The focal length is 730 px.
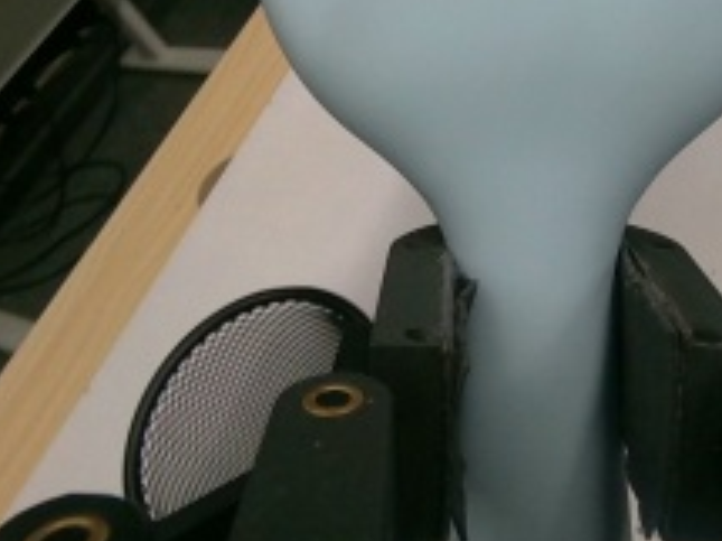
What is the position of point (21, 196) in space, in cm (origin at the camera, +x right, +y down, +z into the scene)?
(-79.3, -17.8, 185.1)

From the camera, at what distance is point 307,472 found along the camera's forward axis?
0.204 feet

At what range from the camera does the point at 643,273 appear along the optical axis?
3.34 inches

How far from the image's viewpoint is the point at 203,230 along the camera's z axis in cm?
43.7

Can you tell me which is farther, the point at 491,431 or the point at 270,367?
the point at 270,367

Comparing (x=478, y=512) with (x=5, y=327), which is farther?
(x=5, y=327)

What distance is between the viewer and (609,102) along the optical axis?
0.257 feet

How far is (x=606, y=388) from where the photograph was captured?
0.295 feet

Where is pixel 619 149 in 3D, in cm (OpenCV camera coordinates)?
(3.0, -1.4, 8.1)

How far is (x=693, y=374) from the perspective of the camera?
6.7 cm

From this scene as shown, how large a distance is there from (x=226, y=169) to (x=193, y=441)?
9.23 inches

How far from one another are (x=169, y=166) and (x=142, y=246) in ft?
0.216

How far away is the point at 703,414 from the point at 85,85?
84.33 inches

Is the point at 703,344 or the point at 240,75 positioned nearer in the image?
the point at 703,344

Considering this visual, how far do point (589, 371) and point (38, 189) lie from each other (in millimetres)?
1928

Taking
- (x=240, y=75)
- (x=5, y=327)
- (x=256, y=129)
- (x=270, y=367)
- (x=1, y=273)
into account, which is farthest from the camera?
(x=1, y=273)

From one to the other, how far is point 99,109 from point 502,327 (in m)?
1.994

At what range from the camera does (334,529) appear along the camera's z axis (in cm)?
5.5

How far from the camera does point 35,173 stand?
188.0cm

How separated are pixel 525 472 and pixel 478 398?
11 mm

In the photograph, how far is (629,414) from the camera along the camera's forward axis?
0.283 feet

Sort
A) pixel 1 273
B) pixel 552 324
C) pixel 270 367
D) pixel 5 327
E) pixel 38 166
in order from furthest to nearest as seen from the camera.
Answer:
pixel 38 166, pixel 1 273, pixel 5 327, pixel 270 367, pixel 552 324

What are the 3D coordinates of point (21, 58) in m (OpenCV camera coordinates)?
(-0.741, -0.471, 1.713)
